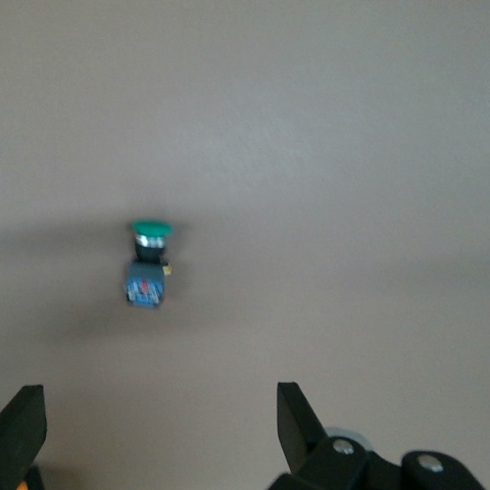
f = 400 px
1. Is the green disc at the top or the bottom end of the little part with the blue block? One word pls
top
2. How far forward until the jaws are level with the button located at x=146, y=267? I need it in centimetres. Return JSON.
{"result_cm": 21.4}
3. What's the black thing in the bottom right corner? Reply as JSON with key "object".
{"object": "gripper finger"}
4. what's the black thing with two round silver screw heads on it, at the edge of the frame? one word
gripper
